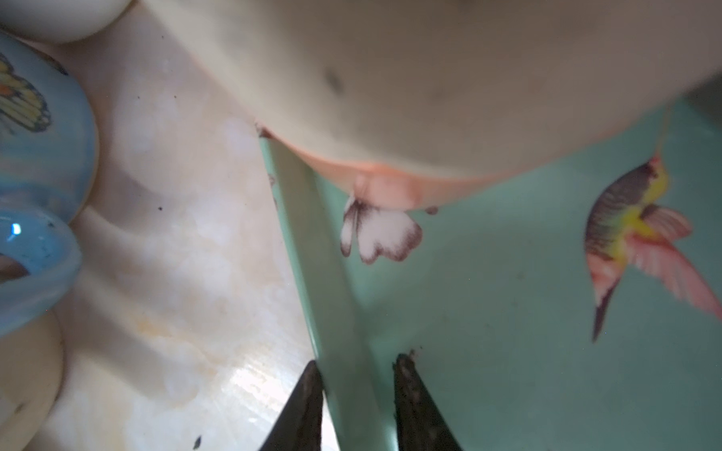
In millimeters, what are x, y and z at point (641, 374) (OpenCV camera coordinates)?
(91, 45, 90)

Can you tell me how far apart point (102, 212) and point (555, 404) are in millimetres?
191

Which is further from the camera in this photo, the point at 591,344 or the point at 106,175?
the point at 106,175

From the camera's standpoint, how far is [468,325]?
0.319 feet

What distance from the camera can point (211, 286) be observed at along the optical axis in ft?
0.364

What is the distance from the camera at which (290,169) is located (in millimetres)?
94

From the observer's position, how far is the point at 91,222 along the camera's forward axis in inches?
4.59

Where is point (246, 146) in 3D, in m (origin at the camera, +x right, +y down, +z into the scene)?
(-0.047, -0.030, 0.109)

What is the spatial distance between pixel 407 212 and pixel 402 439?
0.217 feet

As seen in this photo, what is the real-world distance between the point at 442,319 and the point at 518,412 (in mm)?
38

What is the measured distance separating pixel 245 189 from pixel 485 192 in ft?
0.303

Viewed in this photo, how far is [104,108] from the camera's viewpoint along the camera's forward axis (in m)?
0.116

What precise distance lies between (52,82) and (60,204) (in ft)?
0.141

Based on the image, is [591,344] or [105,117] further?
[105,117]

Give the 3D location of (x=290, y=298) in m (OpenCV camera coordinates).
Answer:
(-0.028, 0.027, 0.108)

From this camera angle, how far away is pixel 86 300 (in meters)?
0.117

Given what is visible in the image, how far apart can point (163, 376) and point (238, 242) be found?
0.063m

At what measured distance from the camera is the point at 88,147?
4.21 inches

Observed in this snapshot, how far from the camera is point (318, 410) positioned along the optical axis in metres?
0.077

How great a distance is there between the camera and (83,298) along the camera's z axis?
0.385ft

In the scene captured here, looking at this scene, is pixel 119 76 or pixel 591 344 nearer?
pixel 591 344
